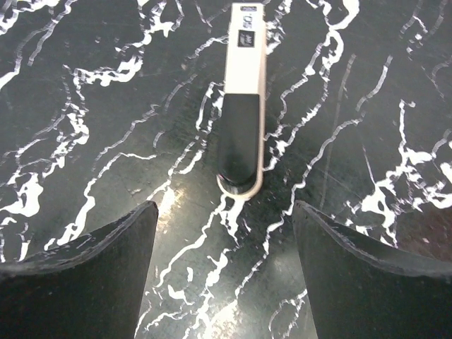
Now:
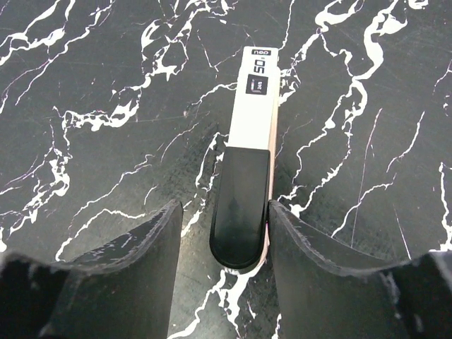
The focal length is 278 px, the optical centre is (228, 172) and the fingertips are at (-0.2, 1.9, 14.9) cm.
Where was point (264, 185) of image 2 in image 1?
[256, 123]
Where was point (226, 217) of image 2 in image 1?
[227, 148]
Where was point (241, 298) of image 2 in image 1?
[239, 217]
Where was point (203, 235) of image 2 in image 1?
[206, 170]
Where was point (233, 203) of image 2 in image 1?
[233, 136]
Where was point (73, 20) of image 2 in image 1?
out of view
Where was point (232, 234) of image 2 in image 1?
[232, 160]
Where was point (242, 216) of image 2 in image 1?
[240, 147]
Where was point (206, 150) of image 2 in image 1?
[204, 98]
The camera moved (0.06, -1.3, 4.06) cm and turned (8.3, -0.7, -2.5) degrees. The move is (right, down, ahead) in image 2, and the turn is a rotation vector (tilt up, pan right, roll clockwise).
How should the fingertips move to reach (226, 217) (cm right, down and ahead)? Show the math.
In image 1: (227, 148)
Lens distortion: small
Corrected for the turn = (227, 148) rotated by (-8.3, 0.7, 2.5) degrees = (231, 188)
Parallax in y = 188 - 217 = -29 px
Pixels from centre = 188 - 172 = 16 px
Depth = (focal length * move down - pixels from centre * move ahead) / parallax = (278 * (-1.3) - 16 * 4.06) / (-29) = (-361.4 - 64.96) / (-29) = -426.36 / (-29) = 14.7 cm
Right of the camera = (x - centre x) * depth / focal length = (226 - 228) * 14.7 / 278 = -0.1 cm
Down from the camera = (y - centre y) * depth / focal length = (217 - 172) * 14.7 / 278 = 2.4 cm
Offset = (right, down, depth) - fingertips = (-0.1, 2.4, 14.7) - (-0.2, 1.9, 14.9) = (0.1, 0.5, -0.2) cm
Between the fingers? yes
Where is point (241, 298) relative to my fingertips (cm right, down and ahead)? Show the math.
In image 1: (239, 217)
Lens distortion: small
Corrected for the turn = (239, 217) rotated by (-8.3, 0.7, 2.5) degrees = (240, 260)
Parallax in y = 260 - 298 = -38 px
Pixels from centre = 260 - 172 = 88 px
Depth = (focal length * move down - pixels from centre * move ahead) / parallax = (278 * (-1.3) - 88 * 4.06) / (-38) = (-361.4 - 357.28) / (-38) = -718.68 / (-38) = 18.9 cm
Right of the camera = (x - centre x) * depth / focal length = (241 - 228) * 18.9 / 278 = 0.9 cm
Down from the camera = (y - centre y) * depth / focal length = (298 - 172) * 18.9 / 278 = 8.6 cm
Offset = (right, down, depth) - fingertips = (0.9, 8.6, 18.9) - (-0.2, 1.9, 14.9) = (1.1, 6.7, 4.0) cm
Between the fingers? no
